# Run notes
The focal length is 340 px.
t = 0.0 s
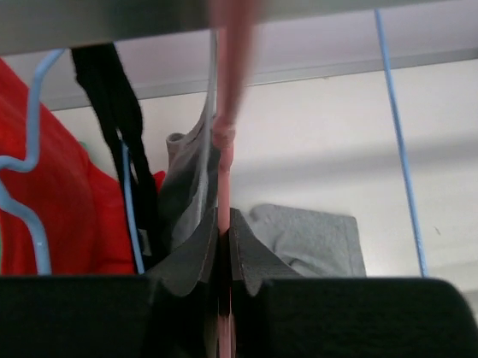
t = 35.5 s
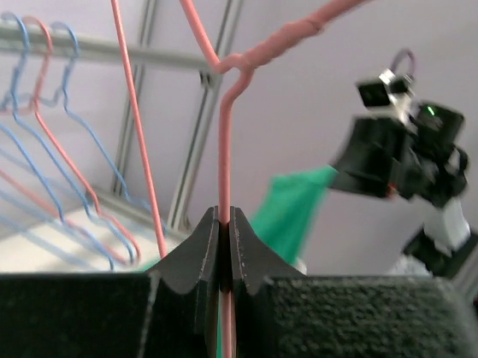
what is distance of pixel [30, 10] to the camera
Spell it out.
sixty-eight centimetres
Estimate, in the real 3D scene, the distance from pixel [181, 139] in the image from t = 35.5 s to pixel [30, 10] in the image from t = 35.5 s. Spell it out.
forty-nine centimetres
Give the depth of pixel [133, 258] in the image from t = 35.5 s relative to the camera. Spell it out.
eighty-three centimetres
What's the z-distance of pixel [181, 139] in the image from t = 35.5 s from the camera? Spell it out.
one hundred two centimetres
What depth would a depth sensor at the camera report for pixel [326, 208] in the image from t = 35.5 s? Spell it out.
ninety-one centimetres
